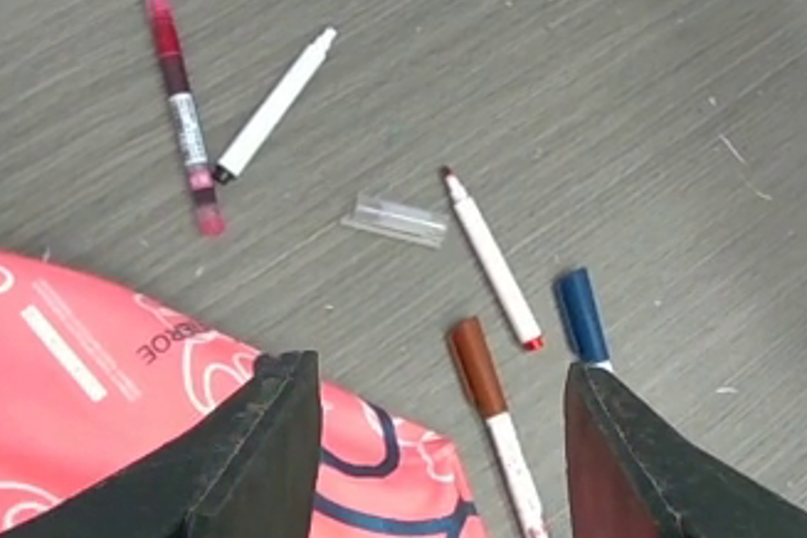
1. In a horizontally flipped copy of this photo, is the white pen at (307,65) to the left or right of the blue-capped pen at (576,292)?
Right.
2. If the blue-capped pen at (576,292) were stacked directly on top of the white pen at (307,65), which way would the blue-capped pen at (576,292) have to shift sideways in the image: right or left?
Left.
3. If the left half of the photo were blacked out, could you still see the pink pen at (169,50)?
No.
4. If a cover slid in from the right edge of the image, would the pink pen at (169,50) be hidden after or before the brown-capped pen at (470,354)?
After.
